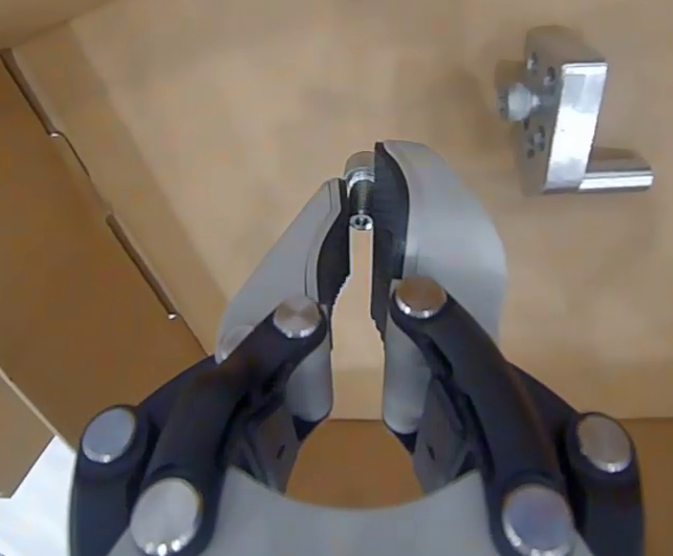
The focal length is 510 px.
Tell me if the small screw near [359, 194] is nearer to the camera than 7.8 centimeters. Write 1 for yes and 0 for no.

0

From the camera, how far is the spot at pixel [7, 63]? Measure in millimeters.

165

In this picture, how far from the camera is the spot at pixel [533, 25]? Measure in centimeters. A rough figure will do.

12

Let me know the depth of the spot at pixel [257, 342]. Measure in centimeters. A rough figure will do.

9

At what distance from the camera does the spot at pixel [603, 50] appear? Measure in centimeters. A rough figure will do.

12

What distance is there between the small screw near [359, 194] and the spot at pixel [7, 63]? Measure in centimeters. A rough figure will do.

14

